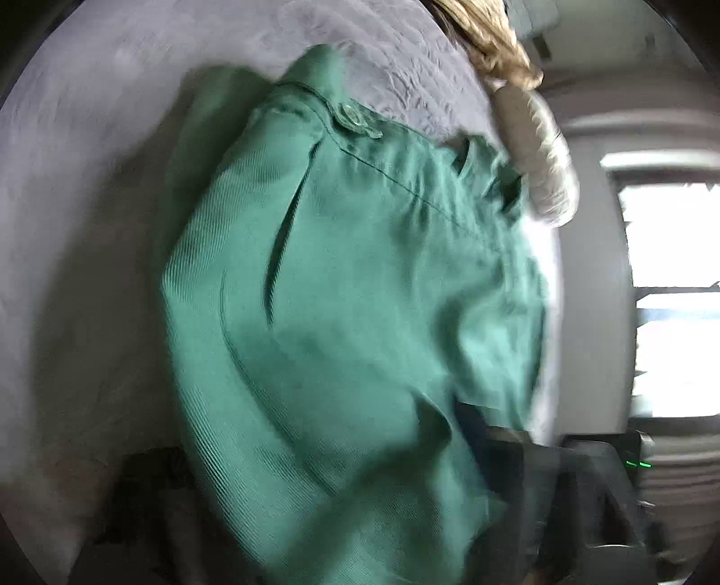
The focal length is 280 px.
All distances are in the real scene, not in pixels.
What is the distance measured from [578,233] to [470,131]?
3.700 feet

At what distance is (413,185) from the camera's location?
0.522 ft

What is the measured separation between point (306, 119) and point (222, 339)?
9.5 cm

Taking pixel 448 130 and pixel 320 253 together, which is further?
pixel 448 130

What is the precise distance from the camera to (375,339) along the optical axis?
5.69 inches

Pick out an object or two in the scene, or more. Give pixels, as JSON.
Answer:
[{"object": "bed", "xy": [81, 189]}]

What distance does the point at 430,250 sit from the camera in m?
0.17

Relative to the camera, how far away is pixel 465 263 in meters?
0.21

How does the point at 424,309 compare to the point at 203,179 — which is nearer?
the point at 203,179

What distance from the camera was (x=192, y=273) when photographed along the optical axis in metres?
0.07

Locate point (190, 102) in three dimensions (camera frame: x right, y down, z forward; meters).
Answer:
(-0.074, -0.087, 0.078)

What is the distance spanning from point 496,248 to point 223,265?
9.78 inches

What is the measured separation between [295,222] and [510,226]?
10.83 inches

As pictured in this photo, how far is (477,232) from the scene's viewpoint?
220 mm

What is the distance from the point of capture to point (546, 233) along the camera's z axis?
578mm

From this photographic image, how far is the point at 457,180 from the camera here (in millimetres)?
203

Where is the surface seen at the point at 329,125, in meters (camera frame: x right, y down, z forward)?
(-0.016, -0.088, 0.116)

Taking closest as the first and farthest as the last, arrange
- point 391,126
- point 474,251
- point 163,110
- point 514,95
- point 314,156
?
point 163,110
point 314,156
point 391,126
point 474,251
point 514,95
